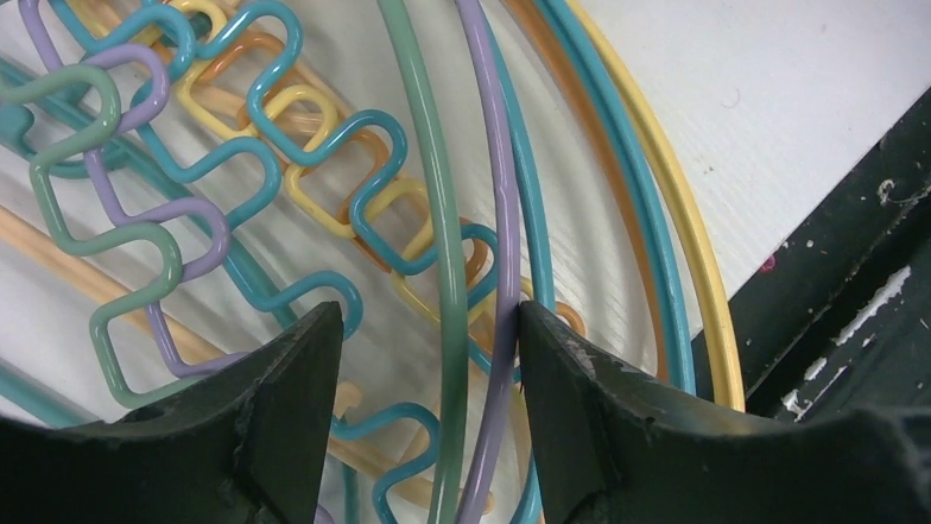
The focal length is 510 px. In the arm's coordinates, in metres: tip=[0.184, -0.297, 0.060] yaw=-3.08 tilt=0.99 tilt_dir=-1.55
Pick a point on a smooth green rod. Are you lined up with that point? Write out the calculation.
Smooth green rod: pixel (454, 366)
Going straight down, the gripper lands at: (422, 310)
Gap right in the image ≈ 0.008 m
Gap up in the image ≈ -0.017 m
Image right, in the arm's axes = (cos(yaw), sin(yaw)) = (cos(-3.08), sin(-3.08)) = (-0.998, -0.062)
Image up, in the arm's axes = (-sin(yaw), cos(yaw)) = (0.062, -0.998)
Move = gap right * image right + gap up * image up = 0.008 * (-0.998, -0.062) + (-0.017) * (0.062, -0.998) = (-0.009, 0.016) m
Target = tip + move = (0.184, -0.297) + (-0.009, 0.016) = (0.175, -0.281) m
Distance to move = sqrt((-0.009)^2 + 0.016^2) = 0.018 m
Lined up (within 0.02 m)? 0.018 < 0.02, so yes
